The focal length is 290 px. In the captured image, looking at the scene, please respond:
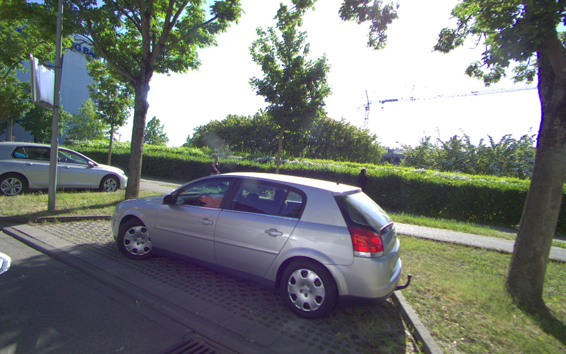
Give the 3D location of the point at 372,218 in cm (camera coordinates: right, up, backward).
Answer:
(99, -37, -326)

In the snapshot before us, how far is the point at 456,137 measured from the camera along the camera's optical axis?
86.1ft

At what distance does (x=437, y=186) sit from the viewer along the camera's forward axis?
40.0 ft

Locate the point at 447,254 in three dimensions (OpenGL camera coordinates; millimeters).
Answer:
(3317, -1366, -5920)

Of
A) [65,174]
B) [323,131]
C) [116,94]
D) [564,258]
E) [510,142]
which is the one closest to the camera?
[564,258]

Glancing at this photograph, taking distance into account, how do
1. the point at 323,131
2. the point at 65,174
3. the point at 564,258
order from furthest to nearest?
1. the point at 323,131
2. the point at 65,174
3. the point at 564,258

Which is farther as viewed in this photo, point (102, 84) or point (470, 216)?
point (102, 84)

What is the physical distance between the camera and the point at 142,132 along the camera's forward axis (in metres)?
8.26

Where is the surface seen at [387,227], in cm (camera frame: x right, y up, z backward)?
(115, -46, -324)

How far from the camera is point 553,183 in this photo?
376cm

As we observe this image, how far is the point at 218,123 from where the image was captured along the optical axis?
108 ft

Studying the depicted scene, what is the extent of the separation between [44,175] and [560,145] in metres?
11.5

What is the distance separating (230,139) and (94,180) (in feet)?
78.3

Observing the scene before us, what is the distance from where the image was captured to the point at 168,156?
20132 mm

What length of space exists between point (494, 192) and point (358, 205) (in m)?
10.3

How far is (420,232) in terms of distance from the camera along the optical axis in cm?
764

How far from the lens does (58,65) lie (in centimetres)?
623

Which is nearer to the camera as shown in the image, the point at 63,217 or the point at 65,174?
the point at 63,217

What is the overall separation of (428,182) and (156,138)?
39.9 metres

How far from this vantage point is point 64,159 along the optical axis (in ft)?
29.2

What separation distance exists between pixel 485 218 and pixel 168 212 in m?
12.3

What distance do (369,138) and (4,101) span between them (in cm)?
3102
